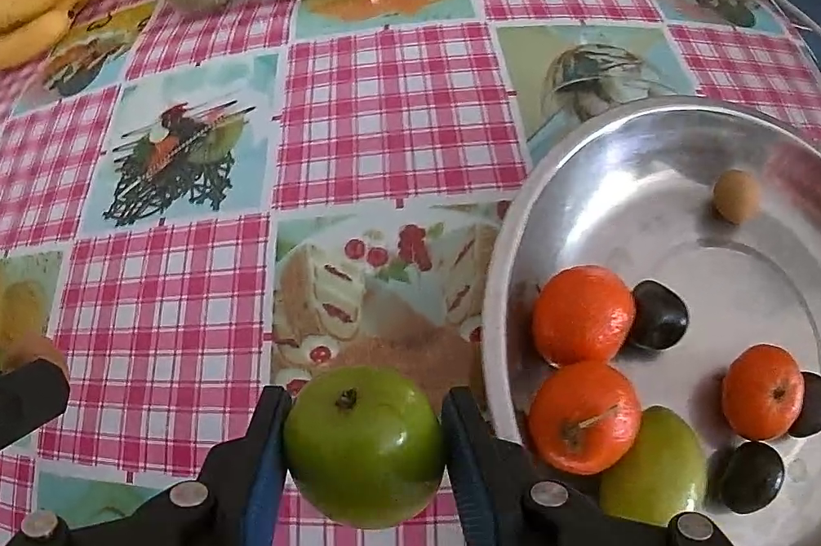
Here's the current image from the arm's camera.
**Question:** Suppose a light puff of air blows the small brown round fruit located at (738, 195) slightly toward the camera's right. Do the small brown round fruit located at (738, 195) and the green oval fruit located at (361, 434) end up further apart or closer together?
**Answer:** Further apart.

**Question:** Imagine wiping the image blank with a sideways stroke beginning at the left border. Does the small brown round fruit located at (738, 195) vanish ahead of the centre point?
**Answer:** No.

**Question:** Stretching a string straight from the camera to each, which of the small brown round fruit located at (738, 195) or the green oval fruit located at (361, 434) needs less string?
**Answer:** The green oval fruit.

